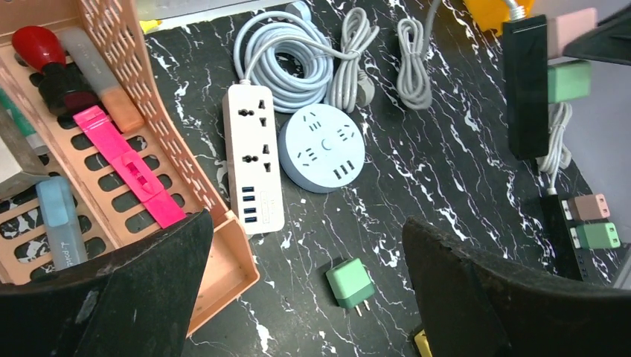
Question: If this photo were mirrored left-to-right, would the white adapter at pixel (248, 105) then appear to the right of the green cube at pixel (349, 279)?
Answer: yes

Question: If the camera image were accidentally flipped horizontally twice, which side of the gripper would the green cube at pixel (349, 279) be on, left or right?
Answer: right

